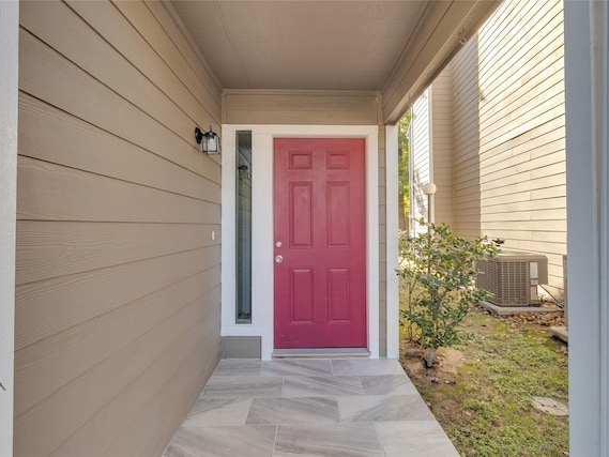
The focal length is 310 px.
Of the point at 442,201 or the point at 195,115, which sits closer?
the point at 195,115

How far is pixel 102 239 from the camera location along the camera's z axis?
1.20 m

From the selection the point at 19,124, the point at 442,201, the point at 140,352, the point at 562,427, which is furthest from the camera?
the point at 442,201

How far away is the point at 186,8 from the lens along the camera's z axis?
1.79 metres

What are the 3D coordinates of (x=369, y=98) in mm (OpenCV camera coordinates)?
(608, -1197, 2809)

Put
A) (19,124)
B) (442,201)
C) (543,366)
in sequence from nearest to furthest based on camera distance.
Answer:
(19,124)
(543,366)
(442,201)

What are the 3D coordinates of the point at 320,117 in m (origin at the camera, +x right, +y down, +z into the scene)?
(0.15, -1.03, 2.82)

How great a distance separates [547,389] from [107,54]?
129 inches

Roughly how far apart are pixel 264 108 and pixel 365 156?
1.04 m

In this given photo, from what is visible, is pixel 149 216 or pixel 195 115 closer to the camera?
pixel 149 216

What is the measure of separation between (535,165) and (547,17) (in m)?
1.79

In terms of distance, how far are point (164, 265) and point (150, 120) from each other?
753mm

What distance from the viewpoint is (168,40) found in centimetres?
177

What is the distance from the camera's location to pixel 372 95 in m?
2.80

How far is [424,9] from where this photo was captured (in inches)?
67.0

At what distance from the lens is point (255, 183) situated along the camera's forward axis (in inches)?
112

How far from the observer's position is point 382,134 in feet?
9.28

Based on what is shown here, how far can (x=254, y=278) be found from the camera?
2.84 meters

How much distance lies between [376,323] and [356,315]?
0.20 metres

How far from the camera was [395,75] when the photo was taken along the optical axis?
93.6 inches

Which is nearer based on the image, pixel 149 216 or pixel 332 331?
pixel 149 216

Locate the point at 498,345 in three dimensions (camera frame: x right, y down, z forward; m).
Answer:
(1.88, 1.13, 2.90)

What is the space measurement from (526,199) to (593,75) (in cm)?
449
